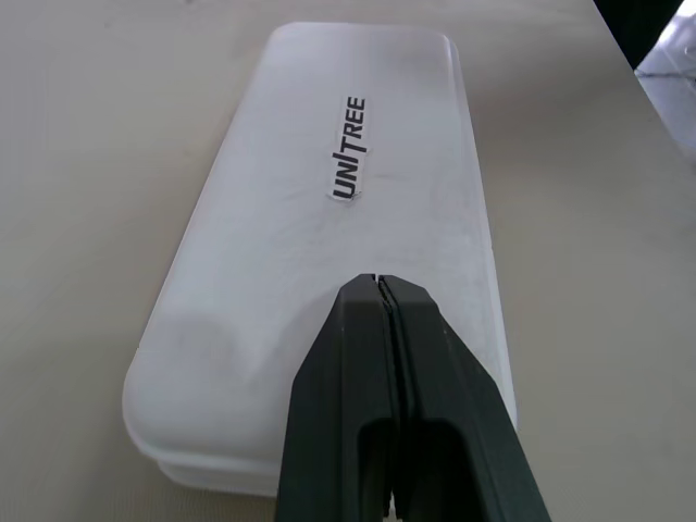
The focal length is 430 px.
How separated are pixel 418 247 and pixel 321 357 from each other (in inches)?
2.09

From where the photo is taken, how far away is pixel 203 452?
3.27 inches

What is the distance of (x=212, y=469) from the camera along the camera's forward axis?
84 mm

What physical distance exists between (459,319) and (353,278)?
0.026 metres

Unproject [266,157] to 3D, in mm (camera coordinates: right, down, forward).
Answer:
(-25, -33, 134)

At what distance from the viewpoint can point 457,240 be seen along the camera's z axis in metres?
0.115

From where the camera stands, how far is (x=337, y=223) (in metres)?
0.117

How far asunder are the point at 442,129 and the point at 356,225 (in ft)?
0.180

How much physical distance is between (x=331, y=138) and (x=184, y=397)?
9.0 centimetres

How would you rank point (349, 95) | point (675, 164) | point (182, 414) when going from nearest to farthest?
point (182, 414) < point (349, 95) < point (675, 164)

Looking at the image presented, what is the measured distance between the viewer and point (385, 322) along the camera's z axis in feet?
0.236

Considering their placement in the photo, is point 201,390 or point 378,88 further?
point 378,88

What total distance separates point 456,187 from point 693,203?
14.4cm

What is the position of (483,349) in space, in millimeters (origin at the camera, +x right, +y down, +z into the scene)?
(30, 19, 94)

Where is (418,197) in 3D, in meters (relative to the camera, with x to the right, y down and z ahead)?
(0.021, -0.019, 0.124)

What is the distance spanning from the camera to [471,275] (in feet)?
0.354

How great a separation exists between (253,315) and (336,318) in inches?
1.17

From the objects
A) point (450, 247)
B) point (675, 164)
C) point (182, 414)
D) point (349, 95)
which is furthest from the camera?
point (675, 164)

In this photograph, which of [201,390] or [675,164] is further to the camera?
[675,164]

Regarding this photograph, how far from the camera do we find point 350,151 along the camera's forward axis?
0.445ft

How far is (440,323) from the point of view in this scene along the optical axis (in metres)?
0.071

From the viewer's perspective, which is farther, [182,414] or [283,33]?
[283,33]

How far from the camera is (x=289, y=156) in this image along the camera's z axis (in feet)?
0.440
